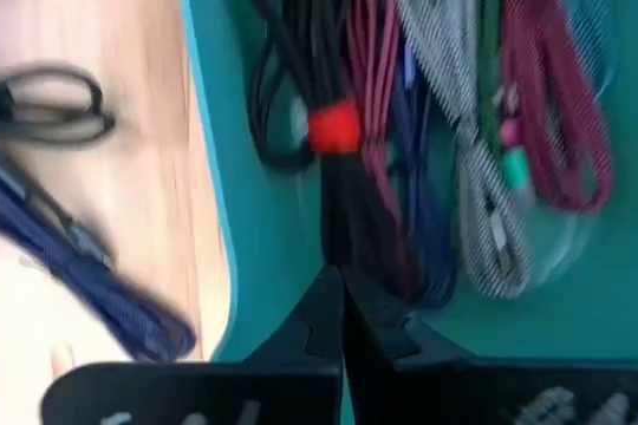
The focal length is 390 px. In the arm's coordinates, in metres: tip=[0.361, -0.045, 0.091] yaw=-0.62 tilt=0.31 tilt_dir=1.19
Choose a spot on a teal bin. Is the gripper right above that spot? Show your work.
Teal bin: pixel (606, 313)
Going straight down, the gripper lands at: (340, 245)
Error right in the image ~ 0.116 m
Error up in the image ~ -0.027 m
Image right, in the arm's axes = (cos(yaw), sin(yaw)) = (cos(-0.62), sin(-0.62)) = (0.814, -0.581)
Image up, in the arm's axes = (-sin(yaw), cos(yaw)) = (0.581, 0.814)
Move = error right * image right + error up * image up = 0.116 * (0.814, -0.581) + (-0.027) * (0.581, 0.814) = (0.079, -0.089) m
Goal = tip + move = (0.361, -0.045) + (0.079, -0.089) = (0.440, -0.134) m
Distance to move = sqrt(0.079**2 + (-0.089)**2) = 0.119 m
Lined up (within 0.02 m)? 0.119 >= 0.02, so no
